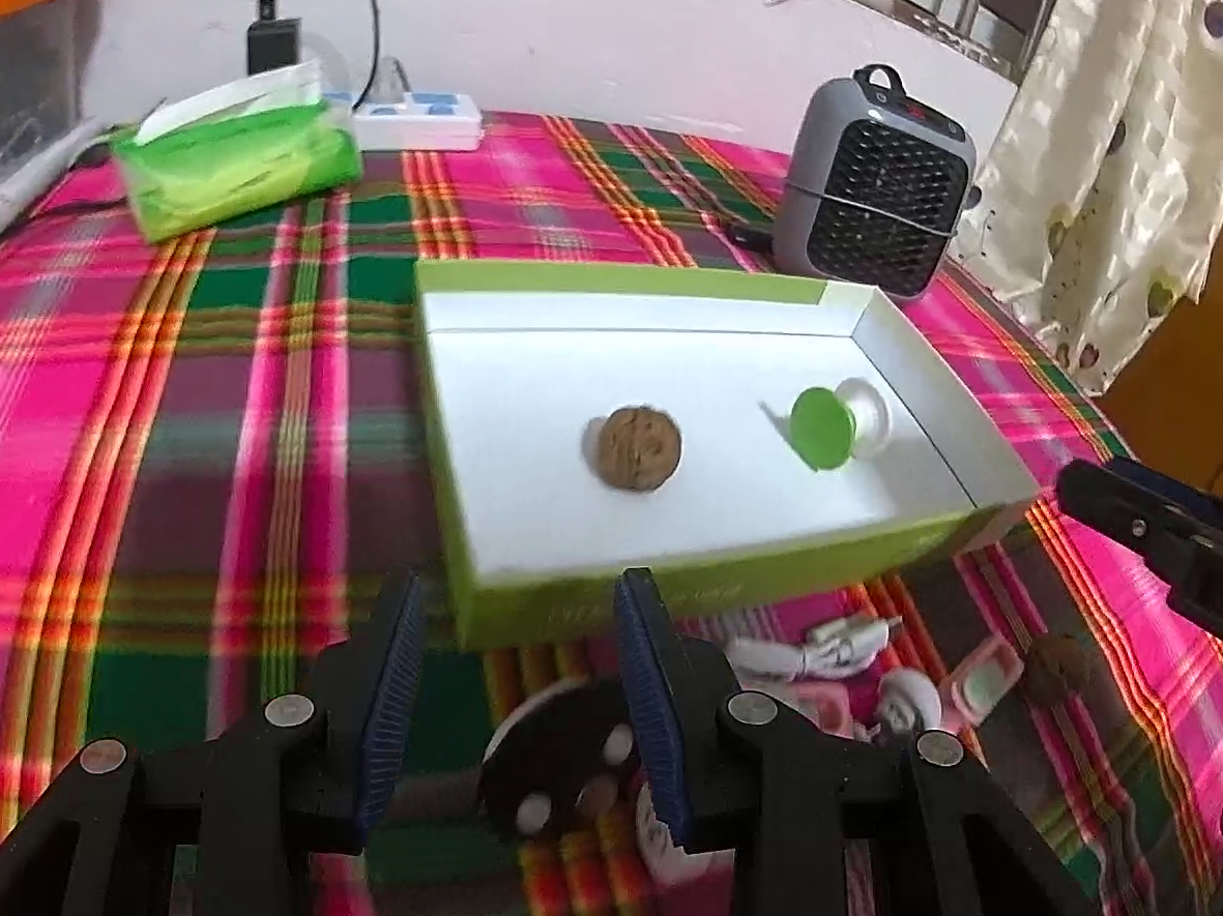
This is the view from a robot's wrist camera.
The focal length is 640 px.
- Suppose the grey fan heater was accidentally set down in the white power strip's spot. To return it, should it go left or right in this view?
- right
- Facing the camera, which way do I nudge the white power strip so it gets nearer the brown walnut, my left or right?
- left
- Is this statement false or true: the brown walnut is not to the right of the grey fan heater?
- true
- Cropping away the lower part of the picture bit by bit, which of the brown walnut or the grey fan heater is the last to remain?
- the grey fan heater
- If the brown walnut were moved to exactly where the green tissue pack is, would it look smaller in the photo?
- yes
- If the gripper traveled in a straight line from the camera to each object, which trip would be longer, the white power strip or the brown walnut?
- the white power strip
